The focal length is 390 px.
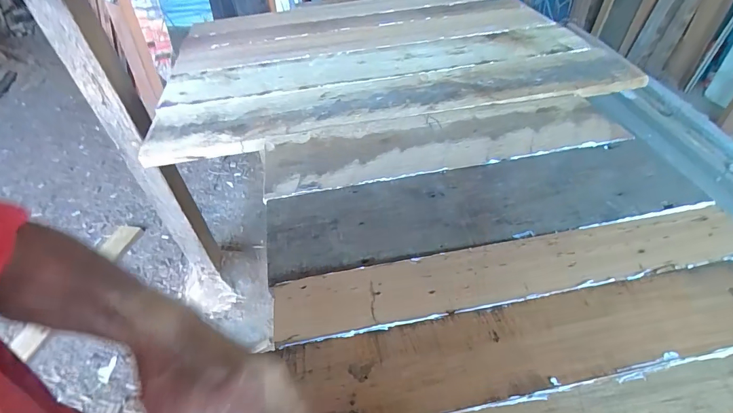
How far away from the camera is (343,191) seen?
64.6 cm

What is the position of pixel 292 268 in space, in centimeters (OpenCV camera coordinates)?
(-10.3, 8.6, 53.6)

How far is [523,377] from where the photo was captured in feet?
1.336

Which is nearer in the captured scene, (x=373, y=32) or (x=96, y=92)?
(x=96, y=92)

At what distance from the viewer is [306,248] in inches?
22.04

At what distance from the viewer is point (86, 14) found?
1019mm

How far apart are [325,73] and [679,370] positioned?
88.6 centimetres

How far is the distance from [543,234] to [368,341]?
297mm

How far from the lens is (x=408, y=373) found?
0.415 m

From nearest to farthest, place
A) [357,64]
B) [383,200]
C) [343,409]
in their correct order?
1. [343,409]
2. [383,200]
3. [357,64]

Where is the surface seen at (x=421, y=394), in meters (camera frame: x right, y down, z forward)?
(0.057, 0.193, 0.399)

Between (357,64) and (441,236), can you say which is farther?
(357,64)

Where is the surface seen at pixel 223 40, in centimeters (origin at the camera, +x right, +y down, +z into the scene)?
(-45.0, -52.2, 122.2)

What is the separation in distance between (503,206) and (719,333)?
11.16 inches

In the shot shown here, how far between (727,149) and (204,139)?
67.32 inches

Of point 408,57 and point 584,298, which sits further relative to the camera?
point 408,57

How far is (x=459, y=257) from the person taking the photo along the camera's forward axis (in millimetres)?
533

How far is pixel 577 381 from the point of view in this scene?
0.401 meters

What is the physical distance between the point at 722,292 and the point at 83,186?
2.812 meters

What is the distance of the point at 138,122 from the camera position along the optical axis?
108.7cm

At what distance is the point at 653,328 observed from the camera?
0.440 meters

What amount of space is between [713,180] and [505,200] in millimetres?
1267

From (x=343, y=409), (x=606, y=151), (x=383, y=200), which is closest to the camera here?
(x=343, y=409)
